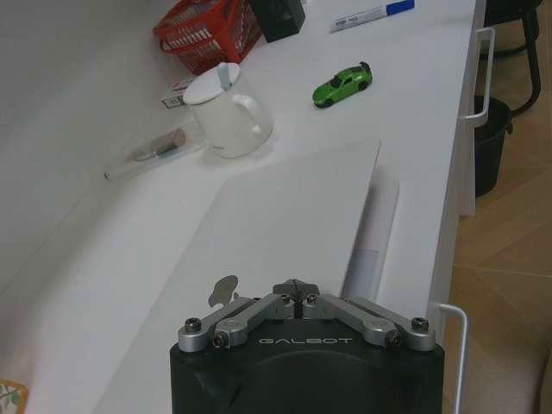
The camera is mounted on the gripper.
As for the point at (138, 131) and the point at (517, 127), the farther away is the point at (517, 127).
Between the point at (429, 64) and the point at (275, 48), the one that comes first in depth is the point at (429, 64).
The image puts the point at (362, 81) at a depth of 441 mm.
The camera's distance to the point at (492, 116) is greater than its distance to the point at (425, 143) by 673 mm.
